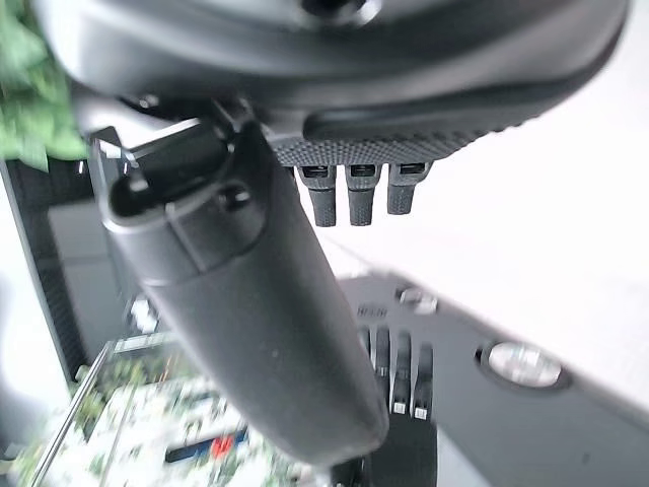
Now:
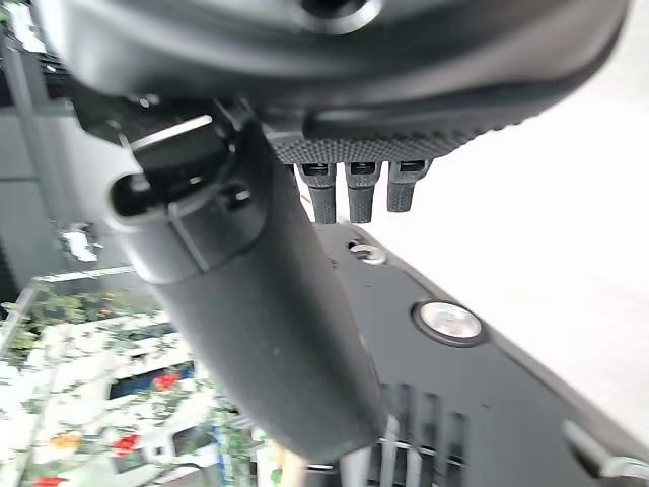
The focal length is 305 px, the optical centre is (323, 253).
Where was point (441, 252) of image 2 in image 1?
[500, 288]
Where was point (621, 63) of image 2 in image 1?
out of view
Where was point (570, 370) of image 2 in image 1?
out of view
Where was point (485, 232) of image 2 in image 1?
[546, 262]
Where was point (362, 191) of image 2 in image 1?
on the gripper
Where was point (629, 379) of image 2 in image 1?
out of view
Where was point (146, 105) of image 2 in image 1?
on the gripper
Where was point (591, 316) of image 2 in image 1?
out of view
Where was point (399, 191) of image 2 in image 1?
on the gripper
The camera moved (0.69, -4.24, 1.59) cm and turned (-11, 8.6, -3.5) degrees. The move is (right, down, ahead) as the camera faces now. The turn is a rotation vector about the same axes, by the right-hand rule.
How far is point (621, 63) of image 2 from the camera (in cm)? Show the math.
Same point in image 1: out of view, so can't triangulate
Depth ≈ 50.2 cm
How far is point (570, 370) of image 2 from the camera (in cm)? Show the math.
Same point in image 1: out of view, so can't triangulate
Depth ≈ 64.2 cm
